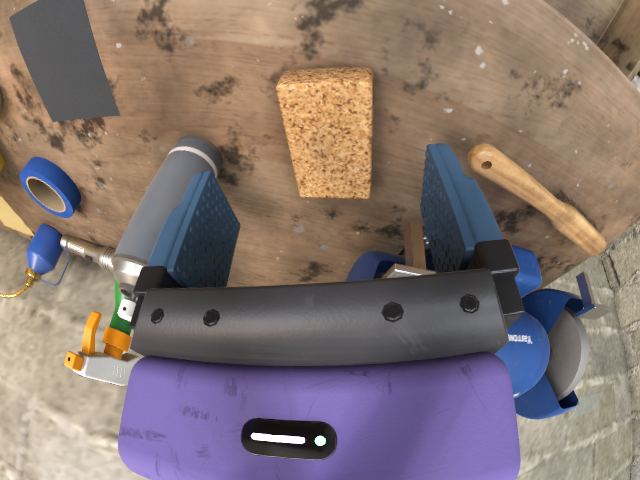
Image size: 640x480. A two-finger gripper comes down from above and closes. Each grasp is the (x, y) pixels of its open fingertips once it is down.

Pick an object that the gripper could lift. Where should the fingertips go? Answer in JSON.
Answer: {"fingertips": [[280, 133], [386, 132]]}

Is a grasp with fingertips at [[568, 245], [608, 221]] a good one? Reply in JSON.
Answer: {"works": false, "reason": "off_balance"}

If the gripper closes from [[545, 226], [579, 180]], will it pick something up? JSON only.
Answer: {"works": true}

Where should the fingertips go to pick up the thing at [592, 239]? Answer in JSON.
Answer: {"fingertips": [[528, 213], [576, 178]]}

